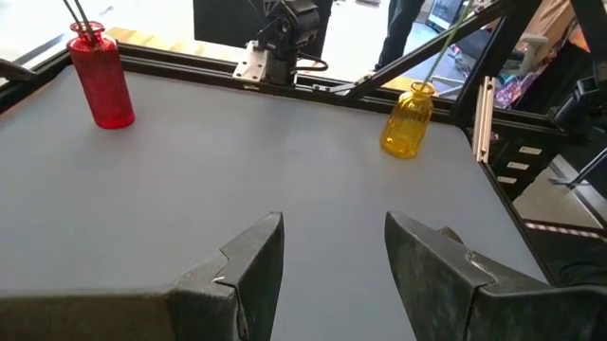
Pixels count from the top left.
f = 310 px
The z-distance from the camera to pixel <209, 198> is 37 centimeters.
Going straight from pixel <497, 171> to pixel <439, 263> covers 71 centimeters.
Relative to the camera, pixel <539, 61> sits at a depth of 221 centimeters.
